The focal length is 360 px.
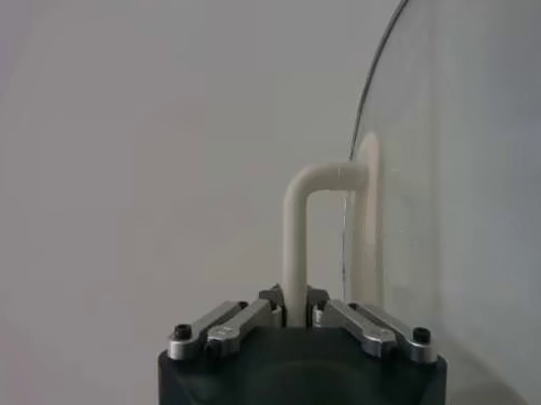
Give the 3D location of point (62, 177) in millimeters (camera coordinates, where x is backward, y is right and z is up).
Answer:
(-575, -328, 39)

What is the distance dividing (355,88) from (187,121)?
263 mm

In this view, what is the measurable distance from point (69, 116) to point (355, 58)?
17.73 inches

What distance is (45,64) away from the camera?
0.564m

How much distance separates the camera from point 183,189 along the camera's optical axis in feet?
1.874

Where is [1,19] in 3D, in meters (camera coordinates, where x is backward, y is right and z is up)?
(-0.561, -0.410, 0.279)

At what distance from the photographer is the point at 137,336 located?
0.583m

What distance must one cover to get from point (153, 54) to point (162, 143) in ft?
0.449

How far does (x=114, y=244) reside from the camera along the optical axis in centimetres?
57.8

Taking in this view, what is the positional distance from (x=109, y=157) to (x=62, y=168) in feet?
0.254

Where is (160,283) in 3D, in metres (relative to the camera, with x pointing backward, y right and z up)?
(-0.578, -0.175, -0.129)

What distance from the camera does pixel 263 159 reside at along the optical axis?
0.566m

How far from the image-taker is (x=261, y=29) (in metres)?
0.558

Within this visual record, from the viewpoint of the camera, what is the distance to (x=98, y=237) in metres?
0.578

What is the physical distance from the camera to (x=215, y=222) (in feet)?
1.875

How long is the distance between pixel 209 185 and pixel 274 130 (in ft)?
0.433

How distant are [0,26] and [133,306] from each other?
1.562ft

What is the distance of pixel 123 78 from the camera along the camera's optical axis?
22.30 inches
